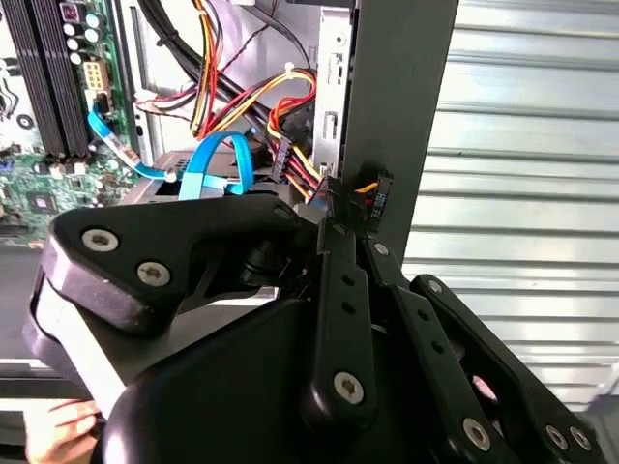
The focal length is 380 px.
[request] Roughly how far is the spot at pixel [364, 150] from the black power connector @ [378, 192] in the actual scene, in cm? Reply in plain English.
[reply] They're about 2.1 centimeters apart.
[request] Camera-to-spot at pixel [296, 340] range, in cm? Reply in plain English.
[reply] Approximately 7.9 centimeters.
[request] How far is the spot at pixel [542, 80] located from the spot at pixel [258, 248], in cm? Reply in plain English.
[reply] It's about 32.3 centimeters.
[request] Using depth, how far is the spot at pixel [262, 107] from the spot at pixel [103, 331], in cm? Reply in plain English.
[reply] The distance is about 21.0 centimeters.
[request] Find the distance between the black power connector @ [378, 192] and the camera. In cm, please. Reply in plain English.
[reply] Around 15.6 centimeters.
